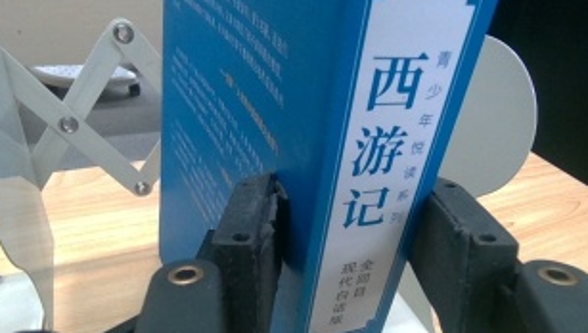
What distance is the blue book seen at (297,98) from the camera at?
Estimated at 7.2 centimetres.
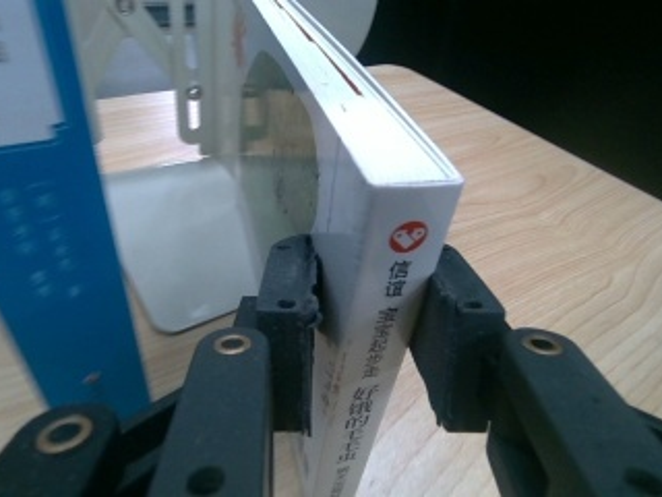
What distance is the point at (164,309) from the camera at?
Estimated at 20.3 centimetres.
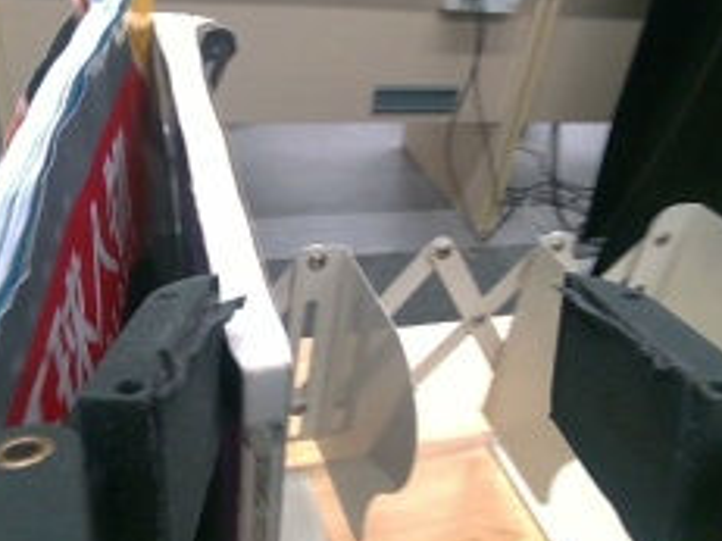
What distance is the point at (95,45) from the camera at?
Estimated at 16.4 centimetres.
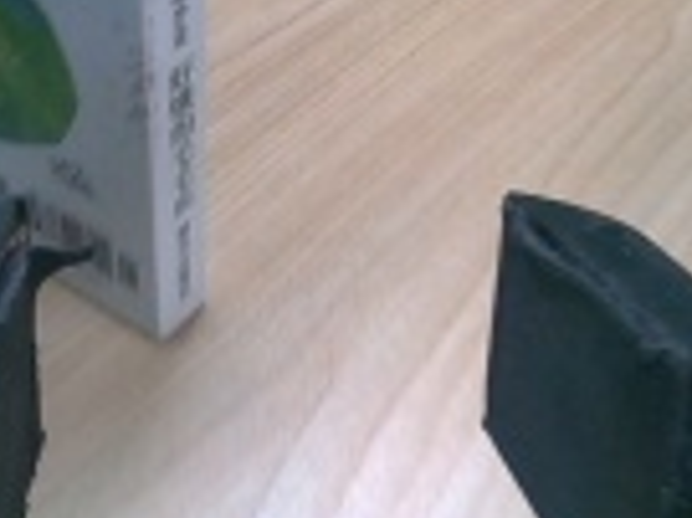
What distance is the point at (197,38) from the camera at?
Estimated at 19.4 centimetres.
